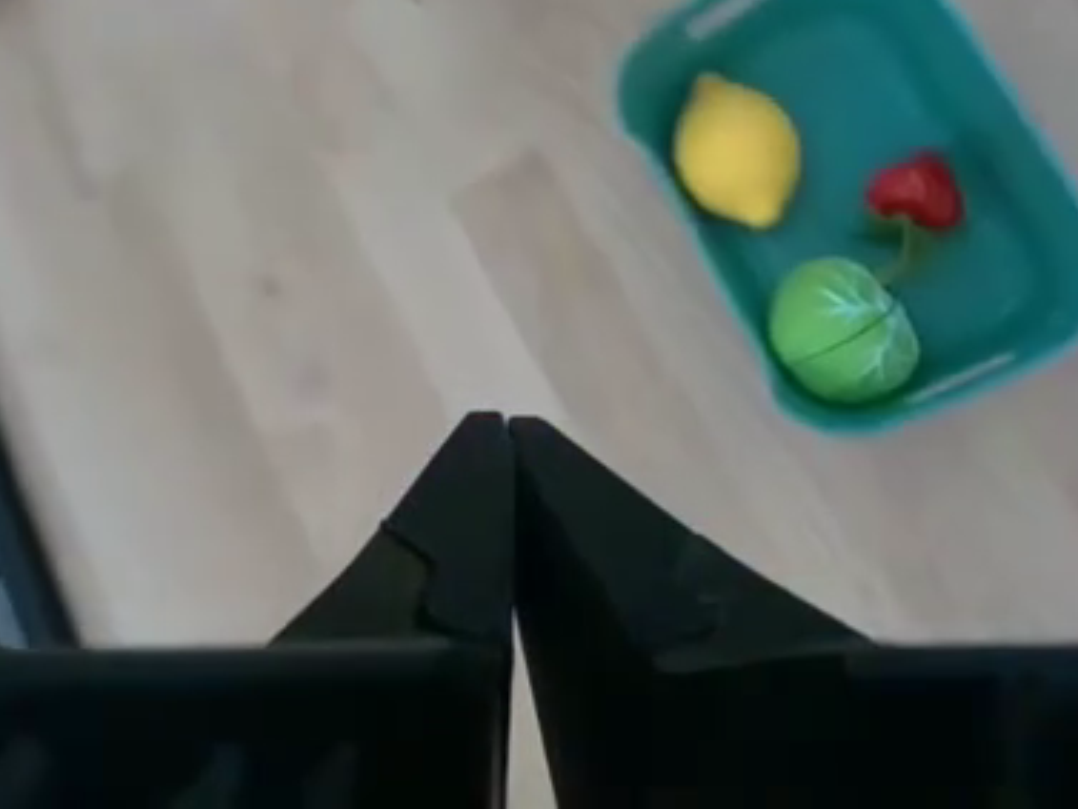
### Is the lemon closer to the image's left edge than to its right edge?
no

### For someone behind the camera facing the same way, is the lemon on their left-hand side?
no

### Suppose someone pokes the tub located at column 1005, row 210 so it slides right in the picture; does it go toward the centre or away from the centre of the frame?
away from the centre

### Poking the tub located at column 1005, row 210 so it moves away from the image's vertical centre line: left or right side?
left

